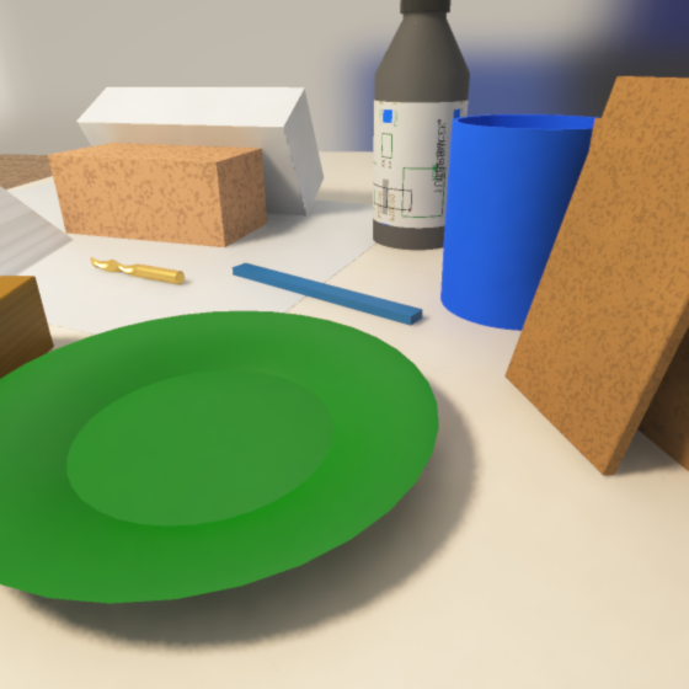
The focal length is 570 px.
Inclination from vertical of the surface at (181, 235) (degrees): 0
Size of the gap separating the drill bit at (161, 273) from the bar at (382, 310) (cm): 2.8
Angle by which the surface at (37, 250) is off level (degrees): 42
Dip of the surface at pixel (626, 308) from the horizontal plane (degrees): 76
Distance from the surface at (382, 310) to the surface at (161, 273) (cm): 13.1
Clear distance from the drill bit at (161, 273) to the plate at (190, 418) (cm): 8.0
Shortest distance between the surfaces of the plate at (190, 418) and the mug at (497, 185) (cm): 6.8
